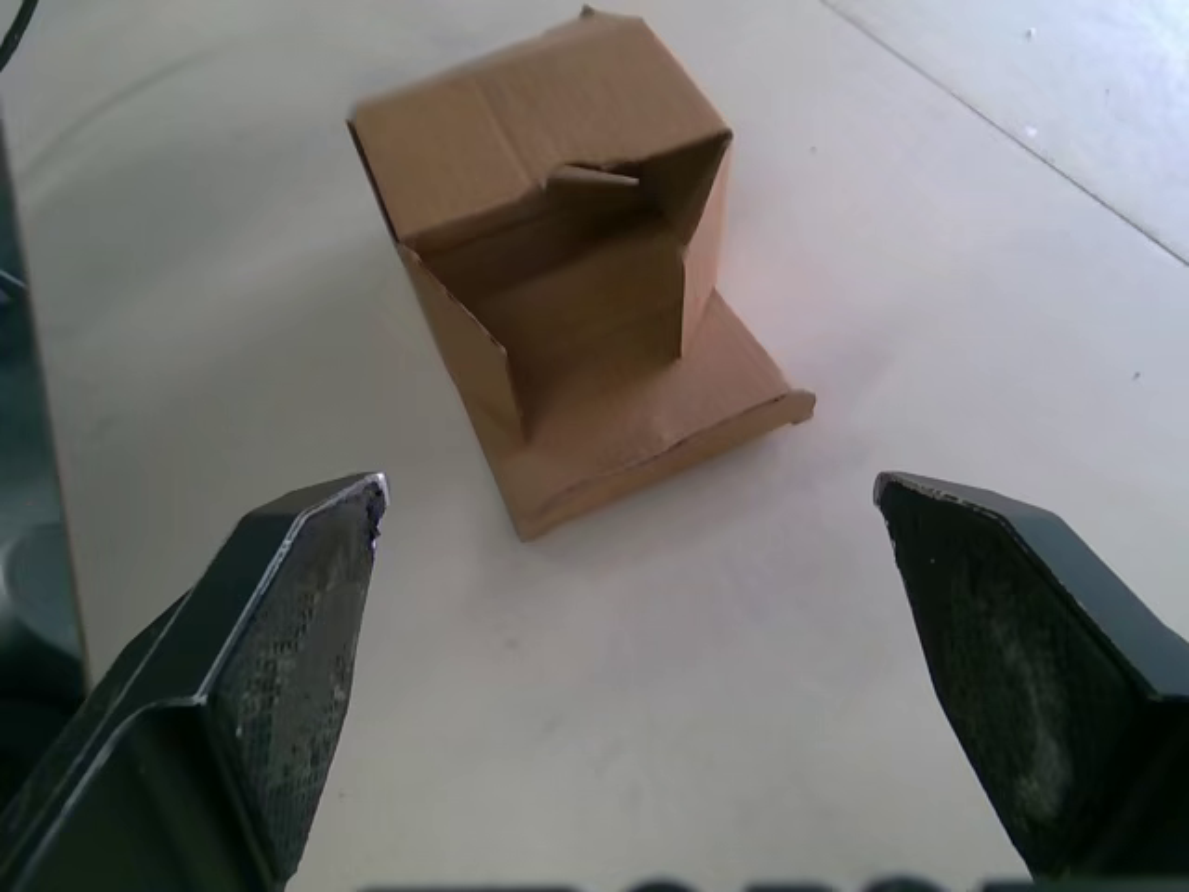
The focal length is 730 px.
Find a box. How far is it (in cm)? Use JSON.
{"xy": [547, 175], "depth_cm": 19.6}
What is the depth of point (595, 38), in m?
0.22
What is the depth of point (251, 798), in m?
0.06
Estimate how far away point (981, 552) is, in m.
0.08
